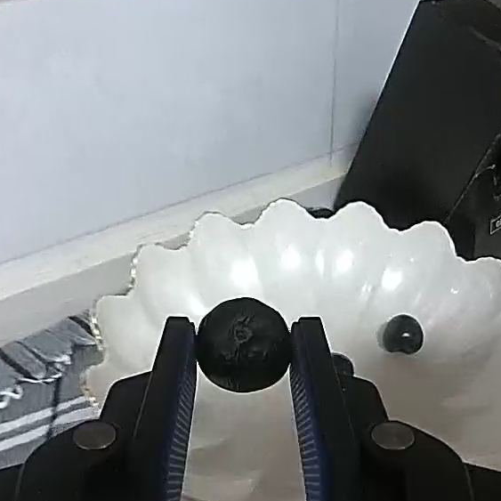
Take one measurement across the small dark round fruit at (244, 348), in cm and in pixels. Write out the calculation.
Physical size ≈ 2.2 cm
Edges: (244, 297), (244, 391)
Apparent size = 391 − 297 = 94 px
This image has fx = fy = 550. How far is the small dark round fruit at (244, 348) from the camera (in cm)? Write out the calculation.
Distance from the camera = focal length × physical size ÷ apparent size = 550 × 2.2 ÷ 94 = 12.9 cm
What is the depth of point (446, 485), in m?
0.063
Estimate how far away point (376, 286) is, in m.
0.413
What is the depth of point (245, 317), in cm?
12.4
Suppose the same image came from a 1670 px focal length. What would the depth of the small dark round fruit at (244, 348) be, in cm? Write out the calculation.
Distance from the camera = focal length × physical size ÷ apparent size = 1670 × 2.2 ÷ 94 = 39.1 cm
